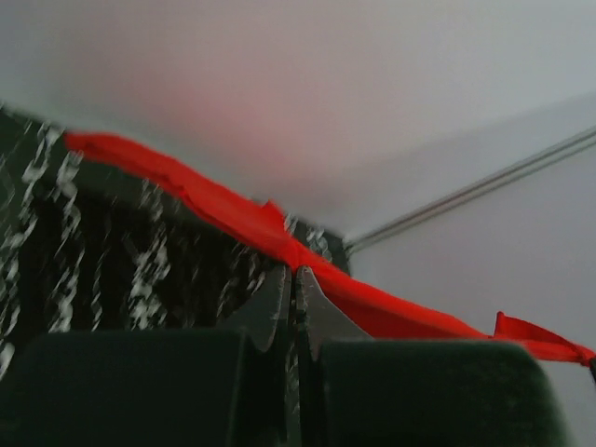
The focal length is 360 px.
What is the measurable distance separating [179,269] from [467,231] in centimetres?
69.7

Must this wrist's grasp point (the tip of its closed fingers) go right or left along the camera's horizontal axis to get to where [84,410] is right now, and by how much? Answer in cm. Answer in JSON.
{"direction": "left", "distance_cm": 1.6}

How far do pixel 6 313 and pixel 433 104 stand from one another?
685 millimetres

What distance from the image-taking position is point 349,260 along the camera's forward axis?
3.658ft

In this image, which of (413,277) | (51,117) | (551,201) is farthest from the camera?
(413,277)

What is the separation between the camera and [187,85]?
504mm

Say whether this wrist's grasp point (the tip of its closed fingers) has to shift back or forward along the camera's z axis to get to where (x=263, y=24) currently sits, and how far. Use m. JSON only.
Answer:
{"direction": "forward", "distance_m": 0.297}

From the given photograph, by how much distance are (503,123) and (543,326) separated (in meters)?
0.432

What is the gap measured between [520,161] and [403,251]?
1.177 ft

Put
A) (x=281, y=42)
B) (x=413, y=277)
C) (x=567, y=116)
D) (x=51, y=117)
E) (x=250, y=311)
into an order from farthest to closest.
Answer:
(x=413, y=277) → (x=567, y=116) → (x=51, y=117) → (x=281, y=42) → (x=250, y=311)

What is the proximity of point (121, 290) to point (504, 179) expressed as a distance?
856 millimetres

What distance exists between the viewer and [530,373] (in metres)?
0.033

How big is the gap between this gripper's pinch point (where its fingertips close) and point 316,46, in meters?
0.426

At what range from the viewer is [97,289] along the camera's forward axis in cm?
51.0

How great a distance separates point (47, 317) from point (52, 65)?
0.314m

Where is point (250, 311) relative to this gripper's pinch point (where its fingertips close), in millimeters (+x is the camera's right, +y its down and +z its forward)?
(-11, 3, -55)

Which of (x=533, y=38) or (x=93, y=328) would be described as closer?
(x=93, y=328)

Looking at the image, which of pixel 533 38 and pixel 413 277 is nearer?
pixel 533 38

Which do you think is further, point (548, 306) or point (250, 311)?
point (548, 306)

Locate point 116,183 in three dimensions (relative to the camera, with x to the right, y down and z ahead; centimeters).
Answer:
(-30.6, -7.2, 60.5)

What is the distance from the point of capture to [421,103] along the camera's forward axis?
61.6 cm

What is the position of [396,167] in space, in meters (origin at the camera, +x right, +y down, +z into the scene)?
(0.205, -0.127, 0.769)

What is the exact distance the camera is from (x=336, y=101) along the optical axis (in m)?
0.580

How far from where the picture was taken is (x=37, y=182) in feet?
1.671

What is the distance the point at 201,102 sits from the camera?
0.536 m

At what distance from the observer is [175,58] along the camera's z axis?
0.466m

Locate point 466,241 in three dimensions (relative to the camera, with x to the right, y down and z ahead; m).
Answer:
(0.418, 0.037, 0.907)
